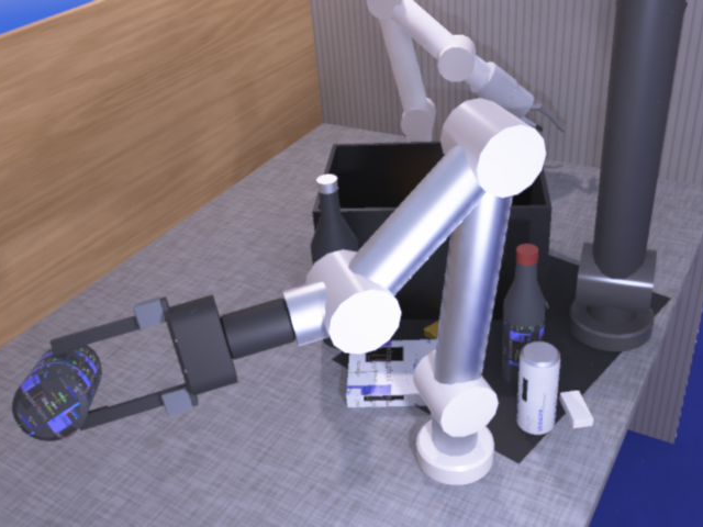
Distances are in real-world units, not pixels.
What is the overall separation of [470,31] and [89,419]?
1300 mm

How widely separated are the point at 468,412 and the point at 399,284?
9.44 inches

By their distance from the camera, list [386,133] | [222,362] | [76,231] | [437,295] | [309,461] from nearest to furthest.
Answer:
[222,362], [309,461], [437,295], [76,231], [386,133]

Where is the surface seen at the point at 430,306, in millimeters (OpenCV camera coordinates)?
(136, 75, 1324)

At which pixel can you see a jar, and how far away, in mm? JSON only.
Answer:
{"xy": [57, 394], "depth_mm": 728}

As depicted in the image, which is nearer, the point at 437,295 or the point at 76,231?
the point at 437,295

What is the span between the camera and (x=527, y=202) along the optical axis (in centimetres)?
147.4

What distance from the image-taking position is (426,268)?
4.204 ft

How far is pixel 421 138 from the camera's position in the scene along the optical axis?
1.74 metres

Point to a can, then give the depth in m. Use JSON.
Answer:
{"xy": [537, 388], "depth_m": 1.043}

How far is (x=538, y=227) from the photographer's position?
1215mm

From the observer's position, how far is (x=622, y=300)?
3.898 feet

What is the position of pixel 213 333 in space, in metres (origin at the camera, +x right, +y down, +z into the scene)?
(-0.143, 0.072, 0.793)

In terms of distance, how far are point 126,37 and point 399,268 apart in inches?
36.06

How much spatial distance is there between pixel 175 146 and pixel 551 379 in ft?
3.20

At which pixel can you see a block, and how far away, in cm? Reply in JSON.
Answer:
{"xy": [576, 410], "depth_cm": 111.0}

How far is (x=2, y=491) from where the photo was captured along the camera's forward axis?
1088mm

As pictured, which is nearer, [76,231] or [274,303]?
[274,303]

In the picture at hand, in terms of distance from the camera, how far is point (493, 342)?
1.27m

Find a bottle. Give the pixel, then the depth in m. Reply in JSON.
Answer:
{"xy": [522, 312], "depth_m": 1.106}

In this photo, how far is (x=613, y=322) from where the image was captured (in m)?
1.23
